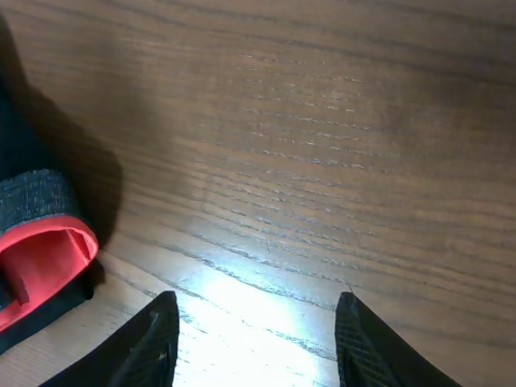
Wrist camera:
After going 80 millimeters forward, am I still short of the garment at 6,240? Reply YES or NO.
YES.
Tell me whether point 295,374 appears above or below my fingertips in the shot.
Below.
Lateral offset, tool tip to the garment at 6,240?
Left: 15.3 centimeters.
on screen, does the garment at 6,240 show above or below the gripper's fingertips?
Above.
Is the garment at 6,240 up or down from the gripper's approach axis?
Down.
